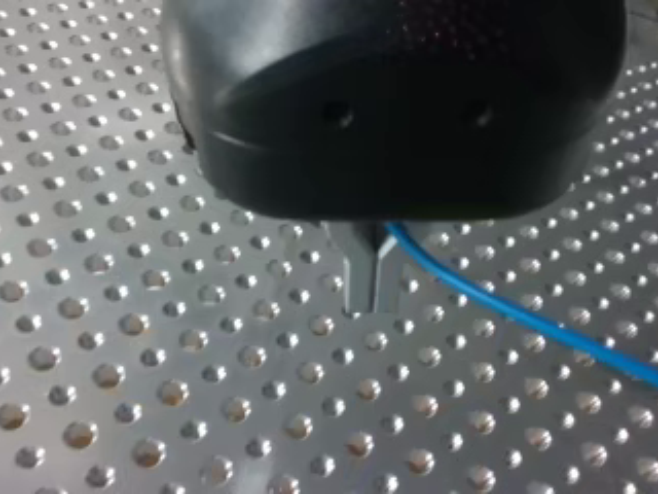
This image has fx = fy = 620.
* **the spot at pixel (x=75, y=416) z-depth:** 18.2 cm
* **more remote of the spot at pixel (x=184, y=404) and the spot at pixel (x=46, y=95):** The spot at pixel (x=46, y=95)
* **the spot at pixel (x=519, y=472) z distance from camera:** 20.0 cm
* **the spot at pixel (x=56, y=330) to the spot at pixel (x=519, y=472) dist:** 15.5 cm
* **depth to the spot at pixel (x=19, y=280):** 20.7 cm
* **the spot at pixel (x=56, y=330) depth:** 19.8 cm
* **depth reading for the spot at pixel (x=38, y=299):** 20.4 cm
